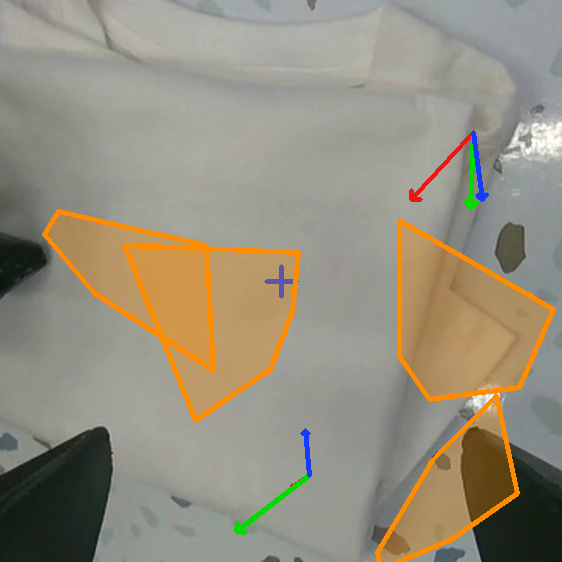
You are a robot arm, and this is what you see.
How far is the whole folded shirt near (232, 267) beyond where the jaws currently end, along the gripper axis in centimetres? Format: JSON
{"result_cm": 13}
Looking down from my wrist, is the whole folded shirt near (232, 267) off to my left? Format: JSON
{"result": true}
